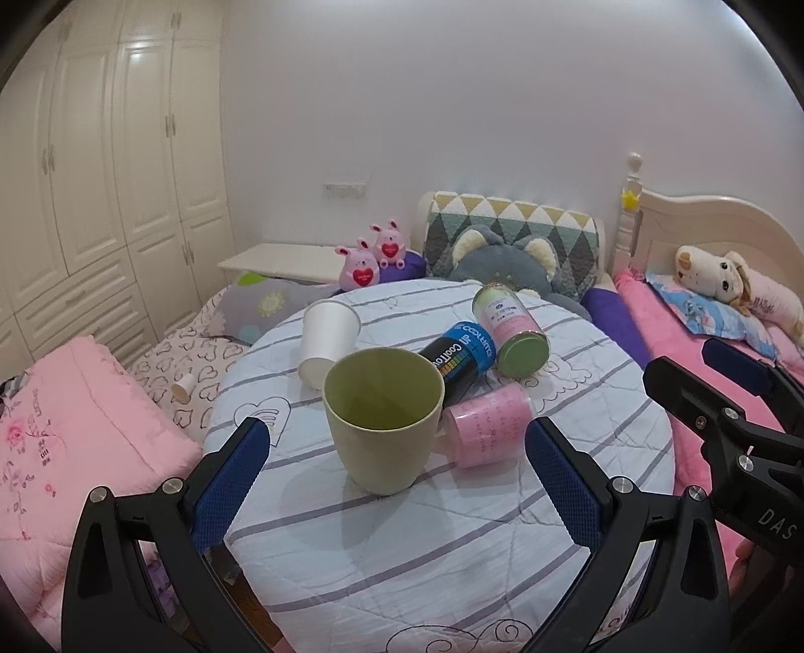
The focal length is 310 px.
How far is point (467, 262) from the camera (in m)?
0.985
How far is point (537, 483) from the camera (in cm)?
21.8
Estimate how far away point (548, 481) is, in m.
0.085
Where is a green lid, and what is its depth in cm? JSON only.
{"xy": [526, 352], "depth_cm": 31.7}
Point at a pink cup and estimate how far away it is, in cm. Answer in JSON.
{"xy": [484, 429], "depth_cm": 22.1}
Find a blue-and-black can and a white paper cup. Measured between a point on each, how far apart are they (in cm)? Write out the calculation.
Blue-and-black can: at (465, 352), depth ≈ 29.3 cm
White paper cup: at (330, 332), depth ≈ 32.6 cm
Gap in the image plane ≈ 13.7 cm
Depth gap = 32.6 - 29.3 = 3.3 cm
Distance = sqrt(gap in the image plane^2 + depth gap^2) = sqrt(13.7^2 + 3.3^2) = 14.1 cm
